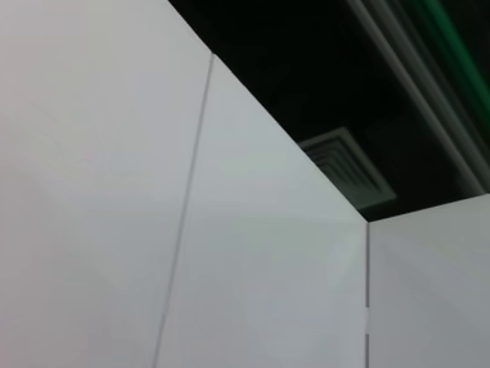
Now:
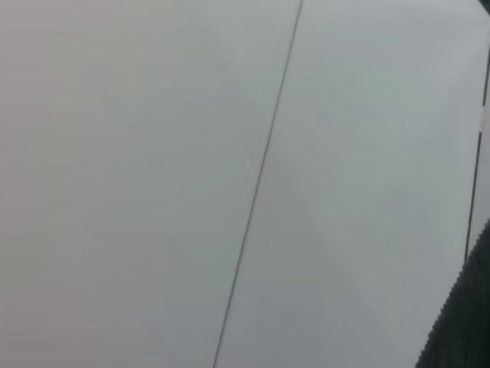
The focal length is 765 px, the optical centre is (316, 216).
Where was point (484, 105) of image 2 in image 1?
[367, 306]
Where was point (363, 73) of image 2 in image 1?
[247, 290]
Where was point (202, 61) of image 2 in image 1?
[78, 301]
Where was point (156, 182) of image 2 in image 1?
out of view
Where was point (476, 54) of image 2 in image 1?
[355, 257]
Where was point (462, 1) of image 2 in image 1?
[338, 208]
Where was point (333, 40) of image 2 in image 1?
[215, 261]
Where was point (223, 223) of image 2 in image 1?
out of view
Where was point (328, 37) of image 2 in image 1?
[210, 258]
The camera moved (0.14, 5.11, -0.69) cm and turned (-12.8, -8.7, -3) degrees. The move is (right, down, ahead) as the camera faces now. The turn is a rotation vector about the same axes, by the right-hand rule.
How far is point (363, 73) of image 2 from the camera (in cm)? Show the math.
Match in image 1: (247, 290)
Lens distortion: small
With the camera's turn undone = (247, 290) rotated by (12.8, 8.7, 3) degrees = (365, 117)
Shift in y = 117 − 73 = 44 px
Pixels from centre = 117 − 216 = -99 px
Depth = (focal length × move down − pixels from centre × move ahead) ÷ shift = (765 × 5.11 − (-99) × (-0.69)) ÷ 44 = (3909.15 − 68.31) ÷ 44 = 3840.84 ÷ 44 = 87.3 cm
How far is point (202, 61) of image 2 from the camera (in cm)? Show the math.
Match in image 1: (78, 301)
Lens distortion: small
With the camera's turn undone = (78, 301) rotated by (12.8, 8.7, 3) degrees = (201, 120)
Shift in y = 120 − 61 = 59 px
Pixels from centre = 120 − 216 = -96 px
Depth = (focal length × move down − pixels from centre × move ahead) ÷ shift = (765 × 5.11 − (-96) × (-0.69)) ÷ 59 = (3909.15 − 66.24) ÷ 59 = 3842.91 ÷ 59 = 65.1 cm
